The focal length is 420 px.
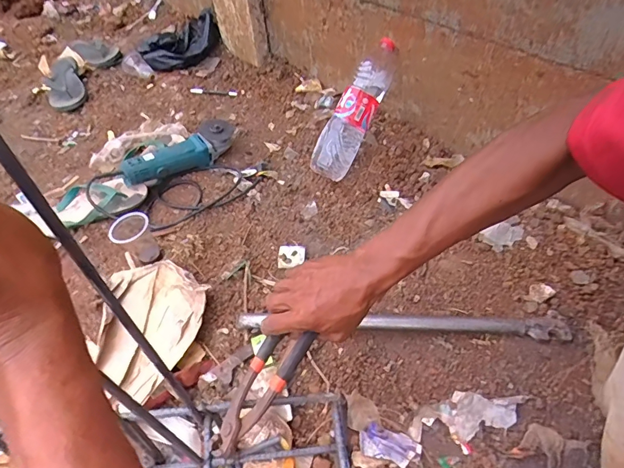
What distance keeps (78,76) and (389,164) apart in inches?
40.85

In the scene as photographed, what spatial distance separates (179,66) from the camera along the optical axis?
131.4 cm

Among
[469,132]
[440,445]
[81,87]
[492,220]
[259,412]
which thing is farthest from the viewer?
[81,87]

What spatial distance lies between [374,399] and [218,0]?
46.69 inches

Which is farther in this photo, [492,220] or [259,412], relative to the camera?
[259,412]

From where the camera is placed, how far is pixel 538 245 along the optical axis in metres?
0.738

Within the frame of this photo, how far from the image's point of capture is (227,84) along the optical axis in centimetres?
124.3

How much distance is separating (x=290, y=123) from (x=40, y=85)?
85.7cm

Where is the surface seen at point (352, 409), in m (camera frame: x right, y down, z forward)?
(0.057, 0.247, 0.596)

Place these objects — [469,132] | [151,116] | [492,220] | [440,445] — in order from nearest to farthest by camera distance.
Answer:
1. [492,220]
2. [440,445]
3. [469,132]
4. [151,116]

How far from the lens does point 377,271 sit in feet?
1.425

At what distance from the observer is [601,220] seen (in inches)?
29.29

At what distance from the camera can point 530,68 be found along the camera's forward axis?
2.387ft

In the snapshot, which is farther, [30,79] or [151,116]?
[30,79]

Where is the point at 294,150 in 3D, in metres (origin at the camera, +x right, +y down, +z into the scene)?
(-0.042, -0.201, 1.014)

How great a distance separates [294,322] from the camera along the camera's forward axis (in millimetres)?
440

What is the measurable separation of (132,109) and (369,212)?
2.625 ft

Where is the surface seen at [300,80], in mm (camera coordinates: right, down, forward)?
(-33, -427, 1180)

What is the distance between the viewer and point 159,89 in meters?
1.275

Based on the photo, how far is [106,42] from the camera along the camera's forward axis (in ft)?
5.005

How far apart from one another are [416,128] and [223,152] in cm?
45.0

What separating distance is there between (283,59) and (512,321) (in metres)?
0.956

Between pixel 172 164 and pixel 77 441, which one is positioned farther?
pixel 172 164
